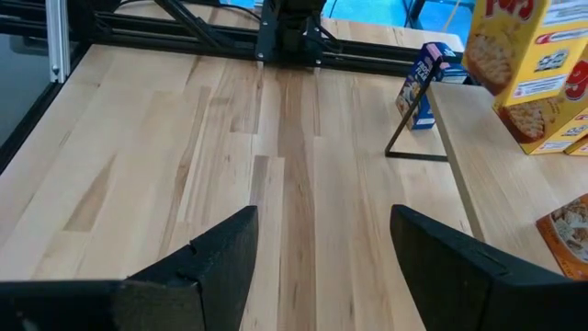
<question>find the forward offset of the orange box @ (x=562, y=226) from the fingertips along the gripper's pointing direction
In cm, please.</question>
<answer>approx. 10.7 cm</answer>
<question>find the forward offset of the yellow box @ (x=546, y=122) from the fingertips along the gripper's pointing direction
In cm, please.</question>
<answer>approx. 18.4 cm</answer>
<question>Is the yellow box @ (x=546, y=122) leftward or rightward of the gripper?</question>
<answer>right</answer>
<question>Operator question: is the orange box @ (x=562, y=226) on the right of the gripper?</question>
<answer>yes</answer>
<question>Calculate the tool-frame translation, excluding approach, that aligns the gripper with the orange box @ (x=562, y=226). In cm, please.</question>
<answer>right: 19.7 cm / down: 7.2 cm</answer>
